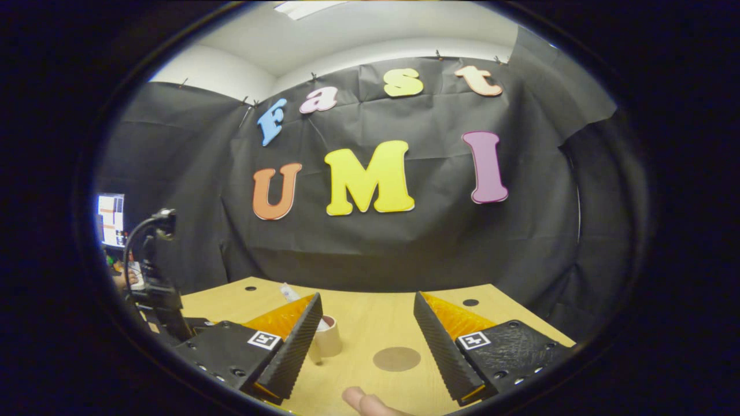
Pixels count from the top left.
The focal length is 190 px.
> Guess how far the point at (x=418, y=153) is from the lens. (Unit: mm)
Approximately 657 millimetres.
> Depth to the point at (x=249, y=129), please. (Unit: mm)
Approximately 1006 millimetres.
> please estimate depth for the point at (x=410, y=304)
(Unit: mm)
Approximately 509 millimetres.
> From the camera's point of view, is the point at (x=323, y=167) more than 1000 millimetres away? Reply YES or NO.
NO.
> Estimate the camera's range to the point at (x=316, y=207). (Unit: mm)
Approximately 738 millimetres.
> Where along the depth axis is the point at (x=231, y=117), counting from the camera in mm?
Approximately 954 millimetres.
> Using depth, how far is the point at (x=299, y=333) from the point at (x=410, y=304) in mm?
Approximately 520 millimetres.
